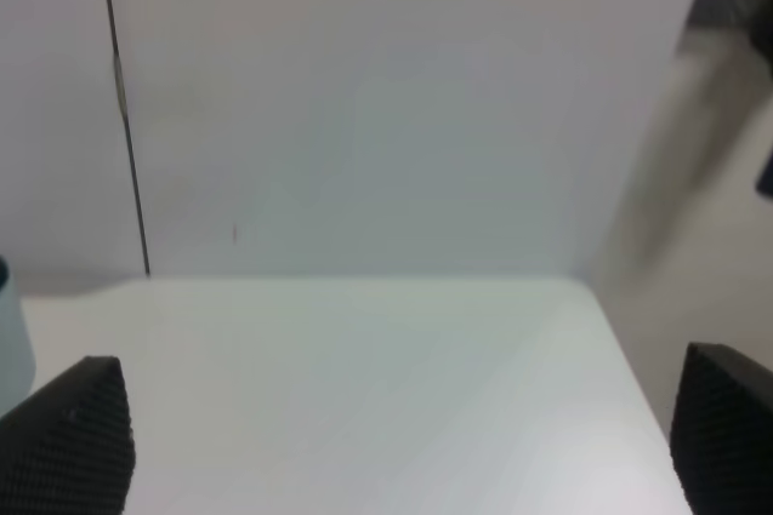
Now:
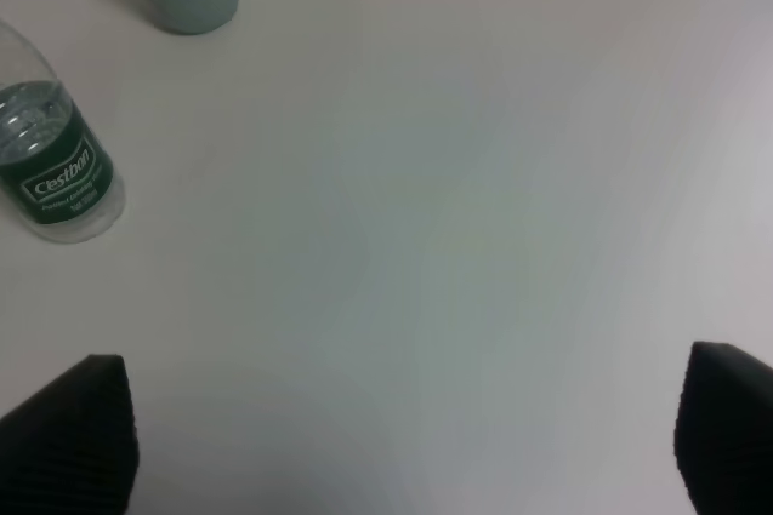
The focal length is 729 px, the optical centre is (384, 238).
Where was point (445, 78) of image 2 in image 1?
[262, 462]
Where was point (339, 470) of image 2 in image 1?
out of view
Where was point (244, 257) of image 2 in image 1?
out of view
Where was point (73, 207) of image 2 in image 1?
out of view
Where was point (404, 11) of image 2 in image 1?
[224, 379]
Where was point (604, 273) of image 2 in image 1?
out of view
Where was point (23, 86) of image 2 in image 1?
out of view
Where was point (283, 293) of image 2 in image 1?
out of view
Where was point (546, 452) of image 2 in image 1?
out of view
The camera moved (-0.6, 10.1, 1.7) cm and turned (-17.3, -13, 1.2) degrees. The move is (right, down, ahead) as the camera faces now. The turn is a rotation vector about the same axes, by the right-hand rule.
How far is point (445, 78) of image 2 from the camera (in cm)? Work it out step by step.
Match in image 1: (262, 462)
Lens distortion: small
With the camera's turn undone = (262, 462) rotated by (17.3, 13, -1.2) degrees = (434, 234)
Disparity in y = 234 - 78 = 156 px
Pixels from centre = 234 - 238 = -4 px
Depth = (focal length × move down - pixels from centre × move ahead) / disparity = (729 × 10.1 - (-4) × 1.7) / 156 = (7362.9 - (-6.8)) / 156 = 7369.7 / 156 = 47.2 cm
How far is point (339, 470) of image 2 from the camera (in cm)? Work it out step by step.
Match in image 1: out of view, so can't triangulate
Depth by eye ≈ 33.6 cm
